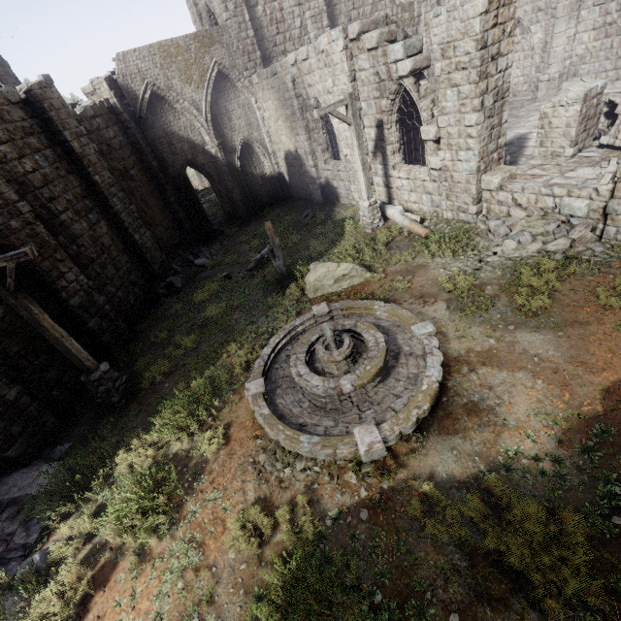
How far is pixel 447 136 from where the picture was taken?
9586mm

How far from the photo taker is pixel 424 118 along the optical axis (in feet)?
33.8

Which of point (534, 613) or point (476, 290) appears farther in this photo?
point (476, 290)

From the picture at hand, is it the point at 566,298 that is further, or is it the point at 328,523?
the point at 566,298

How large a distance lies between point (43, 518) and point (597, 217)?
1427cm

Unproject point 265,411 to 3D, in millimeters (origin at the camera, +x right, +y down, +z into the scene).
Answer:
(-899, 2021, 6188)

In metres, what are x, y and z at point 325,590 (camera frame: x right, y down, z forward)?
(0.20, 3.64, 4.04)

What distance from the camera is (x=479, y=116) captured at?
8.58m

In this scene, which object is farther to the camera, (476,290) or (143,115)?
(143,115)

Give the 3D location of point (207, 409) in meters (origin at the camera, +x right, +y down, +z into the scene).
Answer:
(-2.53, 2.43, 7.60)

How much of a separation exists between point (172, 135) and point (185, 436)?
17320 mm

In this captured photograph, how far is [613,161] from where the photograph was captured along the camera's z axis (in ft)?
33.2

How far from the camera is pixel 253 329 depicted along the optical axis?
9609mm

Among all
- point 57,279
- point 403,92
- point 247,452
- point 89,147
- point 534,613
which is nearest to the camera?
point 534,613

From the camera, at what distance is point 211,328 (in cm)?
1058

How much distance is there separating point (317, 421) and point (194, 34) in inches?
815

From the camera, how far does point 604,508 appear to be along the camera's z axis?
3916 millimetres

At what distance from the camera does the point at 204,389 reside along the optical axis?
26.2 ft

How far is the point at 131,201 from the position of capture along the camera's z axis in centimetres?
1514

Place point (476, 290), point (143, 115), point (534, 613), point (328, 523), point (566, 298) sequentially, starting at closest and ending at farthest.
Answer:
point (534, 613), point (328, 523), point (566, 298), point (476, 290), point (143, 115)

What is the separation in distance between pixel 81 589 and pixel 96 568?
0.36 m

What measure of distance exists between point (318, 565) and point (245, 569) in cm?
115

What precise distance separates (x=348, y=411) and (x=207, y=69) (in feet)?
66.1
